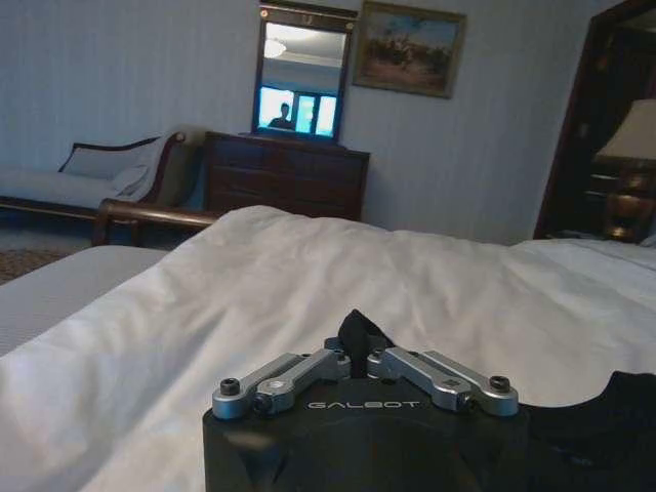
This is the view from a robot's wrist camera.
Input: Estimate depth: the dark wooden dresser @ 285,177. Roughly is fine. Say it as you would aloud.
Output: nine feet
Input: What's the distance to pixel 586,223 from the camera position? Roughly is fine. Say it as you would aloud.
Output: ten feet
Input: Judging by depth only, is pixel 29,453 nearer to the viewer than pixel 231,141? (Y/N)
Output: Y
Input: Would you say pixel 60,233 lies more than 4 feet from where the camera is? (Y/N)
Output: Y
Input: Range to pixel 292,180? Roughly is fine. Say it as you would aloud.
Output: nine feet
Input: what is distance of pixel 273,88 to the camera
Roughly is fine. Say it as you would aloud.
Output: ten feet
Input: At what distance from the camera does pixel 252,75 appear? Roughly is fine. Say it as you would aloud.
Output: ten feet
